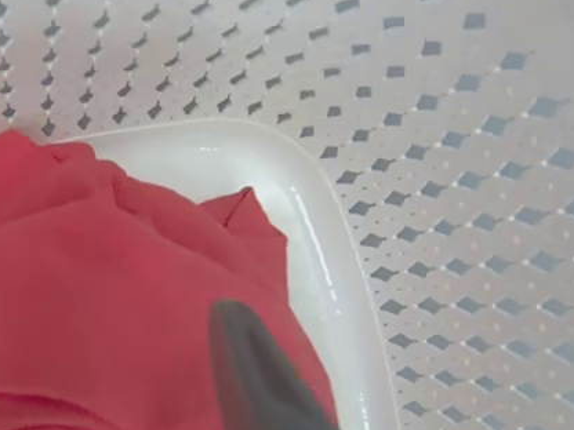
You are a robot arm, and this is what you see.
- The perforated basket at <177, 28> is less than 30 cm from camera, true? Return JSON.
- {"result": true}
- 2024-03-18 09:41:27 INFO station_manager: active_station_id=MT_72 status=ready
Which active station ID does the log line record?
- The log line records the active station ID as MT_72.
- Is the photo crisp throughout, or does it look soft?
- The photo looks soft and somewhat blurry.
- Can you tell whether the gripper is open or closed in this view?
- No, only one dark, blurred shape that may be a gripper finger shows at the bottom edge, so its state can't be told.
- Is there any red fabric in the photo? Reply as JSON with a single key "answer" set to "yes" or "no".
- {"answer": "yes"}
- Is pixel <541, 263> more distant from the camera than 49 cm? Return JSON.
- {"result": false}
